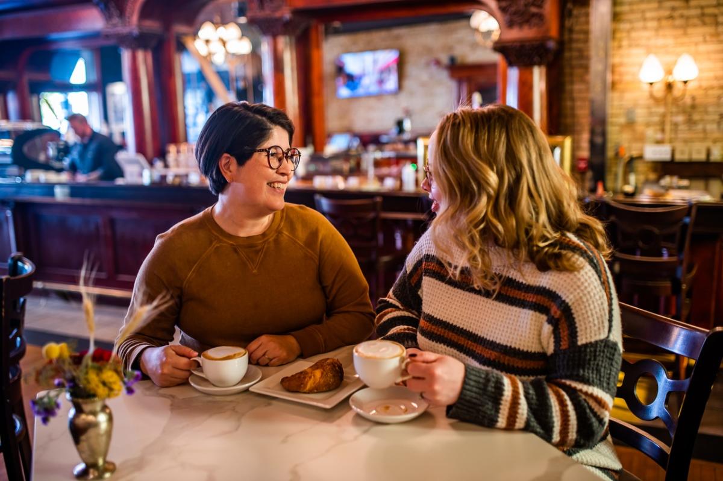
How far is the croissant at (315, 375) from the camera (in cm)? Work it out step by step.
Endpoints: (285, 390), (341, 363)
True span ≈ 13.6 cm
Apparent span = √((341 - 285)² + (390 - 363)²) = 62 px
Focal length ≈ 640 px
Distance from the camera = focal length · true span / apparent span = 640 · 13.6 / 62 = 140.4 cm
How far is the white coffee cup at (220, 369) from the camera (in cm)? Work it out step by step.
Endpoints: (193, 359), (249, 359)
True span ≈ 12.2 cm
Apparent span = 249 - 193 = 56 px
Distance from the camera = focal length · true span / apparent span = 640 · 12.2 / 56 = 139.4 cm
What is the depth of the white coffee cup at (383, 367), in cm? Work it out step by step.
Endpoints: (352, 360), (407, 360)
True span ≈ 10.3 cm
Apparent span = 407 - 352 = 55 px
Distance from the camera = focal length · true span / apparent span = 640 · 10.3 / 55 = 119.9 cm
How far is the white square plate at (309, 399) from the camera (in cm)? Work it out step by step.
Endpoints: (249, 390), (362, 383)
True span ≈ 24.8 cm
Apparent span = √((362 - 249)² + (390 - 383)²) = 113 px
Distance from the camera = focal length · true span / apparent span = 640 · 24.8 / 113 = 140.5 cm
